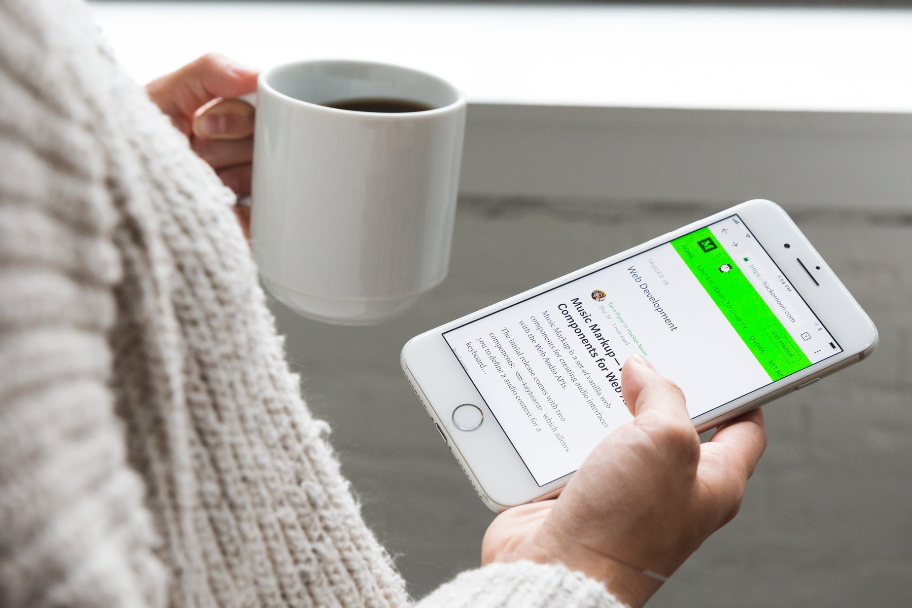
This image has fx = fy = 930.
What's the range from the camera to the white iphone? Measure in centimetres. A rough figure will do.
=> approximately 35 cm
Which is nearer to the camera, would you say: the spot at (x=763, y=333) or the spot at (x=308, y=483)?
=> the spot at (x=308, y=483)
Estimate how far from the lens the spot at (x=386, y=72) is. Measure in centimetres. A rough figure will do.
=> approximately 32 cm
